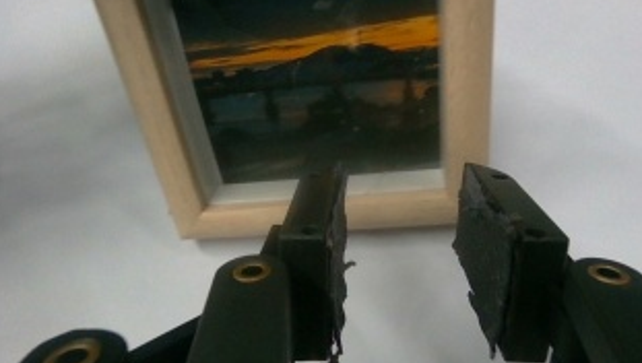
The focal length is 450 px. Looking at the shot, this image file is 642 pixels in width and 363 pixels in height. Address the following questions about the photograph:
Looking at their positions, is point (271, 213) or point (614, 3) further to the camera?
point (614, 3)

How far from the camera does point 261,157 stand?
17.0 centimetres

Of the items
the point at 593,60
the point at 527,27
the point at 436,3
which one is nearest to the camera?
the point at 436,3

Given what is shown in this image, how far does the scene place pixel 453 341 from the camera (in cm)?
14.6

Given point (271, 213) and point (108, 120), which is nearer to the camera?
point (271, 213)

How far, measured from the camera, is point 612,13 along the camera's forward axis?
23.9 cm

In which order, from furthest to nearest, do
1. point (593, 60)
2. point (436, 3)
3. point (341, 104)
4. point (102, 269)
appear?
point (593, 60)
point (102, 269)
point (341, 104)
point (436, 3)

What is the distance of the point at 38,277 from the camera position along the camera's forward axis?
0.195m

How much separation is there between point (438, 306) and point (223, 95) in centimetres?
10.5

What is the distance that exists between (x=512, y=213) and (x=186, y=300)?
0.136 m

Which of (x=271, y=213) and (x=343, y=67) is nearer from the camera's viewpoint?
(x=343, y=67)

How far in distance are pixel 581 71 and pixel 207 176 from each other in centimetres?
18.6

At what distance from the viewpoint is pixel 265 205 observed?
0.171m

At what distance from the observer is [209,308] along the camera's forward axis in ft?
0.207

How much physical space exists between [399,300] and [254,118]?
3.26 inches

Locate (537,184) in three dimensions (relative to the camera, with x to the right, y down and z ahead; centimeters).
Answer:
(8.9, 0.1, 17.8)

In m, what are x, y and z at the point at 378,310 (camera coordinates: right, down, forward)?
(0.021, 0.046, 0.158)

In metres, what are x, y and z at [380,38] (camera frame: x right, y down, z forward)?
(0.019, -0.046, 0.142)

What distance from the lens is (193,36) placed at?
149 millimetres

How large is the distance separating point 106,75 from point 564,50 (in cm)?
26.3

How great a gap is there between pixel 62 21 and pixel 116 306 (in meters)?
0.247

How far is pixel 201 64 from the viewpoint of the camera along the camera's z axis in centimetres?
15.3

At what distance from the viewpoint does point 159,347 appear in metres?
0.068
